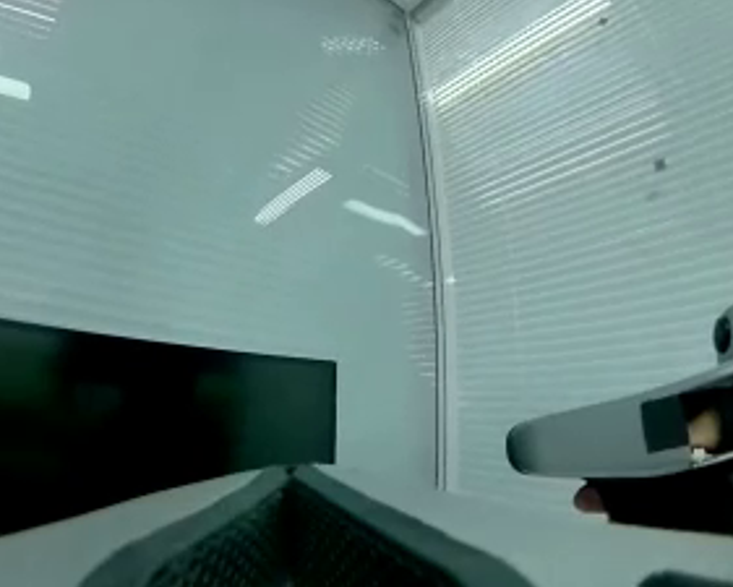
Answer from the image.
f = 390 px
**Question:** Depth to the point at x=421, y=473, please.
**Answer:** 0.781m

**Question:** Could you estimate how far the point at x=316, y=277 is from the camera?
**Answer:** 0.684m

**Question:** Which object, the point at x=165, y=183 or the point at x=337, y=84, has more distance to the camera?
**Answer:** the point at x=337, y=84

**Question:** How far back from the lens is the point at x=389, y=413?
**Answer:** 0.749m

